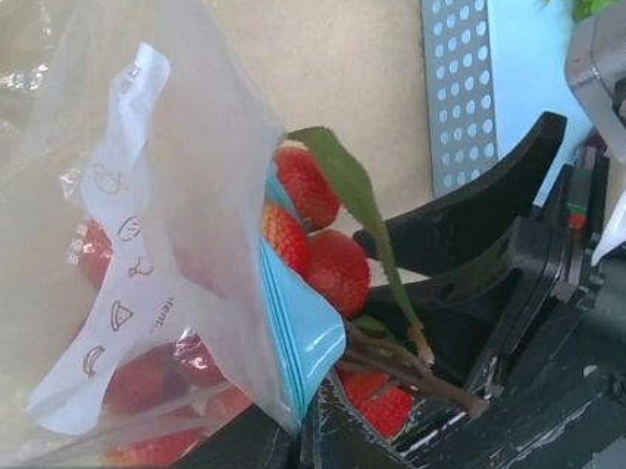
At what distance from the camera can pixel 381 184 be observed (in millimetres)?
406

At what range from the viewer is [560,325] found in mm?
200

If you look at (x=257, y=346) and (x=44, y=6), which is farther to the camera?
(x=44, y=6)

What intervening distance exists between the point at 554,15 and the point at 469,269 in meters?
0.35

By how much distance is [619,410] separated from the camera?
50.0 centimetres

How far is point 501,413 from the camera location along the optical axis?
0.45m

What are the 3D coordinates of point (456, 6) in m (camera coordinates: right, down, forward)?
(0.094, -0.149, 0.380)

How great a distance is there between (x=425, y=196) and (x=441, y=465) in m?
0.21

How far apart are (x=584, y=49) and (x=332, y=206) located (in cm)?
10.9

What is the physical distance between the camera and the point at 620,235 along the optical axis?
0.19 metres

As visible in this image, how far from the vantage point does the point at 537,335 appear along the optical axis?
20.7 cm

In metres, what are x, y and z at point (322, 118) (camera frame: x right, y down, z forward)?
(0.007, -0.077, 0.388)

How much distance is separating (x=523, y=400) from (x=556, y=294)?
1.014 ft

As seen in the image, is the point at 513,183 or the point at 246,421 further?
the point at 513,183

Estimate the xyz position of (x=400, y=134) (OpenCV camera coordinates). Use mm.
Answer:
(63, -71, 414)

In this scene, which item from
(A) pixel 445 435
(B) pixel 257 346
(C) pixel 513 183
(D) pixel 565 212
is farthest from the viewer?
(A) pixel 445 435

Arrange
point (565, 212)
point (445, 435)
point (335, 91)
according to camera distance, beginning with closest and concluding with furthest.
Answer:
point (565, 212) → point (335, 91) → point (445, 435)

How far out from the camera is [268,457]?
0.08 meters

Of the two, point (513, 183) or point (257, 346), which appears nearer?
point (257, 346)

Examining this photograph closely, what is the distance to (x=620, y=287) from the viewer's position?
0.682 feet

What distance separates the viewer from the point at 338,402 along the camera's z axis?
0.347 ft

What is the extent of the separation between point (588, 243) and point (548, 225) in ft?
0.05

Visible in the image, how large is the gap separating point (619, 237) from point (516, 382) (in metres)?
0.08
